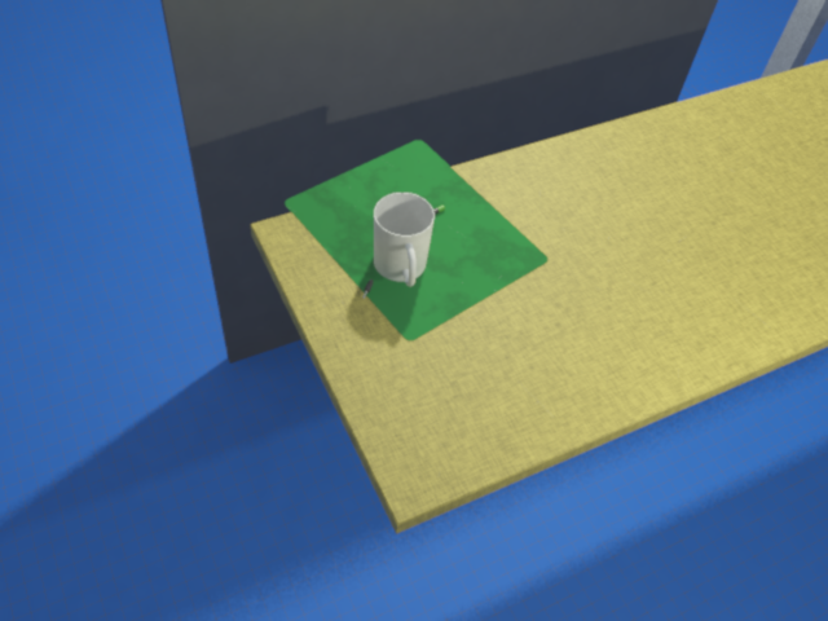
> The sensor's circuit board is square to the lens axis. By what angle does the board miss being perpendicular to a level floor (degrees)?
53
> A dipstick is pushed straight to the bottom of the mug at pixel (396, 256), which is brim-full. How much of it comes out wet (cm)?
10
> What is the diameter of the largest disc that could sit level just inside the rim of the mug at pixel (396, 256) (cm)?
8
